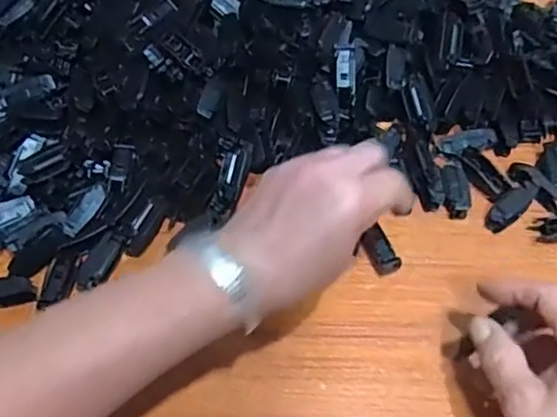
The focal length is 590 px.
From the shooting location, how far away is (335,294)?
431 millimetres

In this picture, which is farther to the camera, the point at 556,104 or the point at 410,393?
the point at 556,104

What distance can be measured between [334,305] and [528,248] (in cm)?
15.5

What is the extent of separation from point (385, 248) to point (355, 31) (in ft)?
0.623

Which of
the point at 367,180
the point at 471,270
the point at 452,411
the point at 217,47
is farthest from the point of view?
the point at 217,47

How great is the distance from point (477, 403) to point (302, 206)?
0.583 feet

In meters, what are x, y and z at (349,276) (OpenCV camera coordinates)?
(0.053, 0.051, 0.440)

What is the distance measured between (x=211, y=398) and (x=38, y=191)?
0.209 m

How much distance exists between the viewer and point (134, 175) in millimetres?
450

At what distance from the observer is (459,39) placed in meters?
0.495

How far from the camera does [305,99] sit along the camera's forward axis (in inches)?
18.32

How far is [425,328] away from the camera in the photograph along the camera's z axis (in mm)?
415

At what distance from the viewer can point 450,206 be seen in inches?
18.22

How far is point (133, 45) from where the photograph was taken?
0.457m

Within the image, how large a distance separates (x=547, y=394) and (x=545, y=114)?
0.276m

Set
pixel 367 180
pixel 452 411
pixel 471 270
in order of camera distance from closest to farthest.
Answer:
pixel 367 180, pixel 452 411, pixel 471 270

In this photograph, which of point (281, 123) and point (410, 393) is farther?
point (281, 123)

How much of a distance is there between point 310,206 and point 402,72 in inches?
8.34

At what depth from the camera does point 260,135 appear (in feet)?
1.504

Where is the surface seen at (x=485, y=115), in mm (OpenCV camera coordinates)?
(172, -77, 497)

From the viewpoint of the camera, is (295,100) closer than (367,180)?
No

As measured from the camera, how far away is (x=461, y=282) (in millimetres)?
429

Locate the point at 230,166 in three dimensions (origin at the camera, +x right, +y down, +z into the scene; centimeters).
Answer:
(-3.7, -3.2, 45.2)
